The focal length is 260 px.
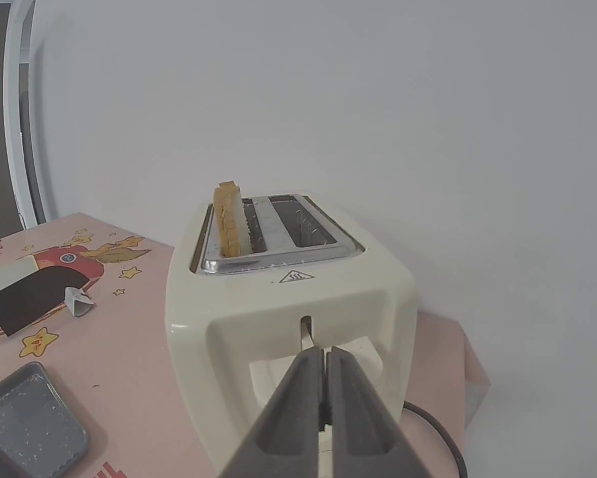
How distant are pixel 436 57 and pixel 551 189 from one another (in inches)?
7.34

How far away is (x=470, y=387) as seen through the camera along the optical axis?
12.31 inches

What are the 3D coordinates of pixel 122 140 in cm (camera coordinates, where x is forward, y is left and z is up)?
(50.4, 39.8, 20.8)

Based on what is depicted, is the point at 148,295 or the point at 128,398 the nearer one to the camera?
the point at 128,398

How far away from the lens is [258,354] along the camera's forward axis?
0.102 m

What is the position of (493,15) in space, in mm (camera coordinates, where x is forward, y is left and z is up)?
(160, -189, 221)

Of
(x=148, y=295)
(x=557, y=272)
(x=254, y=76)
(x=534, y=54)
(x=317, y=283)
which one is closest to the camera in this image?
(x=317, y=283)

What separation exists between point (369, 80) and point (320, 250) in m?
0.213

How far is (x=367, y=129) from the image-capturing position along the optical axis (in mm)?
269

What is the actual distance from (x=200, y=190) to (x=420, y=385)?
409 millimetres

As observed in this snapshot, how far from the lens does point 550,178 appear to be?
19.2cm

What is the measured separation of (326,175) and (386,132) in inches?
3.47

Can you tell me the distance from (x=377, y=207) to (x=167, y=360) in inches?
11.54

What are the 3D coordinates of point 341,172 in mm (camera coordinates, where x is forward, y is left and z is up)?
(302, -51, 79)

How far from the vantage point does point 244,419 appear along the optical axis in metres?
0.111

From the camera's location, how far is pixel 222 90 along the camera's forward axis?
334mm

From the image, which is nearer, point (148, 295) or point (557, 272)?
point (557, 272)

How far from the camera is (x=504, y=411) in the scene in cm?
30.0

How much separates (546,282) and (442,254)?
0.448ft

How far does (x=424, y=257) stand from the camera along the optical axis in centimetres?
29.4

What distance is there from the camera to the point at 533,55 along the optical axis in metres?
0.158

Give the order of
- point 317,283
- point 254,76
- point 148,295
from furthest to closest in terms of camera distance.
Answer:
point 148,295
point 254,76
point 317,283
